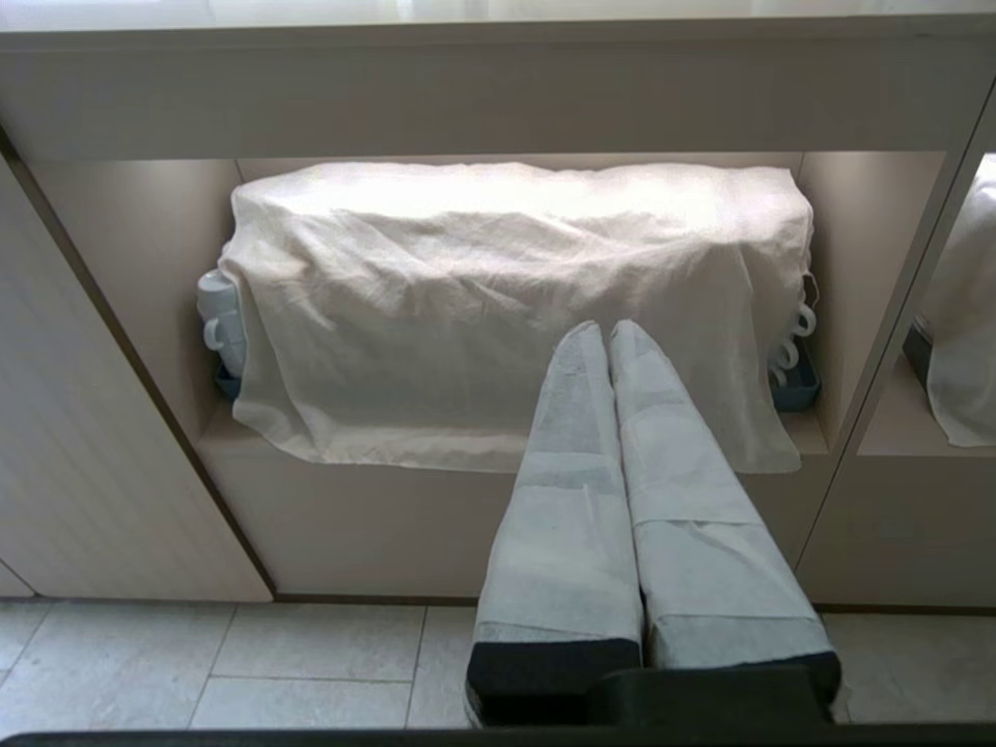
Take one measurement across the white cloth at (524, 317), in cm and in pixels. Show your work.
Physical span ~ 67.4 cm
Endpoints: (244, 316), (795, 318)
Span in pixels = sqrt((795 - 244)**2 + (318 - 316)**2) = 551 px
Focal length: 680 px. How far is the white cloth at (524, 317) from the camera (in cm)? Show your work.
Distance from the camera = focal length * physical span / span in pixels = 680 * 67.4 / 551 = 83.2 cm
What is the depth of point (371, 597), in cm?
112.1
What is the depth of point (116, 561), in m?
1.05
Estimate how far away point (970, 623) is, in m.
1.09
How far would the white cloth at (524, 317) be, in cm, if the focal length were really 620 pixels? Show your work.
Distance from the camera = focal length * physical span / span in pixels = 620 * 67.4 / 551 = 75.8 cm
